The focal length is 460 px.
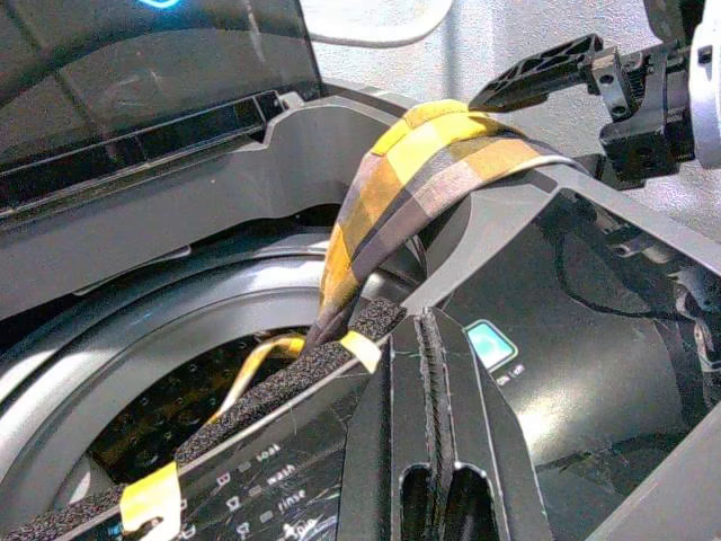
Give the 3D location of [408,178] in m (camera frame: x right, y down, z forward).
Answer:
(0.028, -0.053, 0.266)

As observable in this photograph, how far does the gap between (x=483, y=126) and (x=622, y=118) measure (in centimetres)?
7.4

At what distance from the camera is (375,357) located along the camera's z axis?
0.126 meters

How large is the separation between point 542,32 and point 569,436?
70.6cm

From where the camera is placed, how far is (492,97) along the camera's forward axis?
0.274m

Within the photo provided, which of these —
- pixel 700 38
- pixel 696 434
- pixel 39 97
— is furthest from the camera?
pixel 39 97

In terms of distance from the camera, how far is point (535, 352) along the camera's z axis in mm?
138

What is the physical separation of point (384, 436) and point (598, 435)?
0.074m

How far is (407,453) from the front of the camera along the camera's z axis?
7.0 cm

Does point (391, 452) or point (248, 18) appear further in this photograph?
point (248, 18)

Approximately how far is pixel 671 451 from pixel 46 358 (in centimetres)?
45.2

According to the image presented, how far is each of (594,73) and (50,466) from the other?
49.1cm

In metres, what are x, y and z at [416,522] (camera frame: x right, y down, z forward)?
(0.009, 0.038, 0.069)

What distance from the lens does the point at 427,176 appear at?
256 mm

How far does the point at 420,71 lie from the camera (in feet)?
2.062

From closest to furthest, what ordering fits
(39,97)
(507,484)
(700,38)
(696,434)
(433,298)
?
(507,484) < (696,434) < (433,298) < (700,38) < (39,97)

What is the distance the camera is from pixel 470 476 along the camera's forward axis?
0.068m

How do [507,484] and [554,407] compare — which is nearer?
[507,484]

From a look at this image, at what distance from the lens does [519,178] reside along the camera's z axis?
0.779 feet

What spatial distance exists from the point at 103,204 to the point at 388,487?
346 mm

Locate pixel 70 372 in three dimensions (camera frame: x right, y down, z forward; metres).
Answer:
(-0.257, 0.092, 0.406)

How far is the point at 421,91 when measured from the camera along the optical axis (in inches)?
25.34

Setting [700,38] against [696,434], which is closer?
[696,434]
